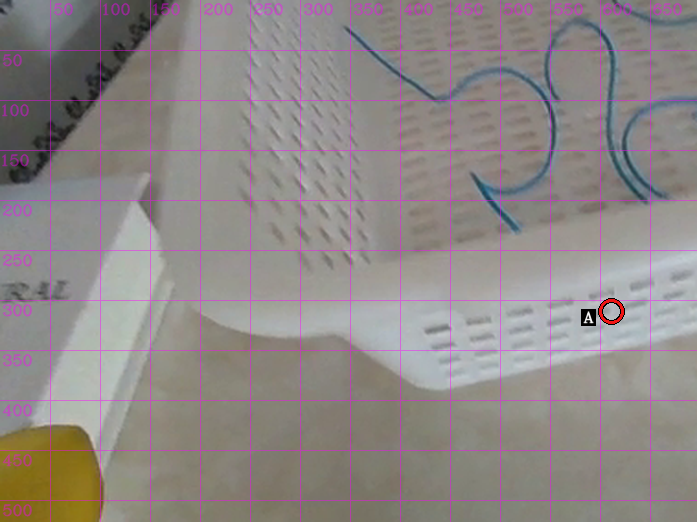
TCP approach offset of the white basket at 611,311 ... 9.1 cm
